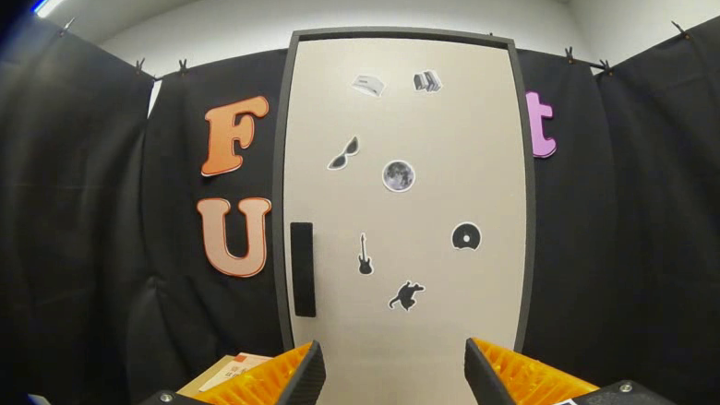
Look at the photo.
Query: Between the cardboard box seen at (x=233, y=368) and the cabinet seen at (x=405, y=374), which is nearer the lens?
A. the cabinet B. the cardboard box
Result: A. the cabinet
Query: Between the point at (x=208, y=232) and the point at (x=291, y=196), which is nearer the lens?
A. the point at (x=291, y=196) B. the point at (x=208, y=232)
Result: A. the point at (x=291, y=196)
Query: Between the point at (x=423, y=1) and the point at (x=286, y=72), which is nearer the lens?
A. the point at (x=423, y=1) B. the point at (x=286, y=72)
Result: B. the point at (x=286, y=72)
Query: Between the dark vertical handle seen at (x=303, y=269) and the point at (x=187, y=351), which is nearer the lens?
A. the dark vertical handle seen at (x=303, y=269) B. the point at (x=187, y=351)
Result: A. the dark vertical handle seen at (x=303, y=269)
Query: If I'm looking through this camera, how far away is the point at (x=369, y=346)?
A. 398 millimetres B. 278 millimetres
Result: A. 398 millimetres
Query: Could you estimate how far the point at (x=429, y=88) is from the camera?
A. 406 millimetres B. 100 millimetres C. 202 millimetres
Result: A. 406 millimetres
